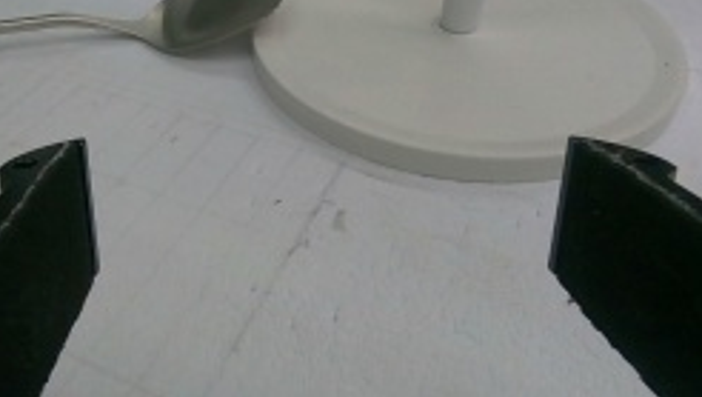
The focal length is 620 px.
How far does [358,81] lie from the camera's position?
279mm

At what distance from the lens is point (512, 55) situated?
301mm

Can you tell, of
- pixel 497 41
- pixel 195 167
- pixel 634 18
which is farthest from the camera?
pixel 634 18

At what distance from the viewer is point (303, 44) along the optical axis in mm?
299

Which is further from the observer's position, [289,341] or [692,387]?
[289,341]

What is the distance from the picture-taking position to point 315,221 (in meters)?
0.233

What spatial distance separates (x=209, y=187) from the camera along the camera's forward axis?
0.793ft

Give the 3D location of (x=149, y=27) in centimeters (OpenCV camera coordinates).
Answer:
(-10.6, -9.0, 30.9)

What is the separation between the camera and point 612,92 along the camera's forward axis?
0.931 feet

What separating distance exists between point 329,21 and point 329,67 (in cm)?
4.3

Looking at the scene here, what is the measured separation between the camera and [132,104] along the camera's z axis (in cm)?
27.7

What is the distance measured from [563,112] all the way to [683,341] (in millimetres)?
201

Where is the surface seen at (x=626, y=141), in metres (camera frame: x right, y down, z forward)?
(0.107, -0.023, 0.262)

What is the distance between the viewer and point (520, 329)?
0.676ft

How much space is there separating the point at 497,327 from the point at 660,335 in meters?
0.122

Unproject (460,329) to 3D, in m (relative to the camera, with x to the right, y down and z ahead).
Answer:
(0.033, 0.041, 0.205)

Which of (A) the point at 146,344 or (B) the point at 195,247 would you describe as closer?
(A) the point at 146,344

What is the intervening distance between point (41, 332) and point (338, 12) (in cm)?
27.6

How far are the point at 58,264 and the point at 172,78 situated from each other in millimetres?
226

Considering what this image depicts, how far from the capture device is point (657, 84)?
0.291 meters

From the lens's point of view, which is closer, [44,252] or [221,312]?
[44,252]

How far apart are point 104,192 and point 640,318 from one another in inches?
7.84

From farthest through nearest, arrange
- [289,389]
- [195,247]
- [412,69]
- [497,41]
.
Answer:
[497,41], [412,69], [195,247], [289,389]
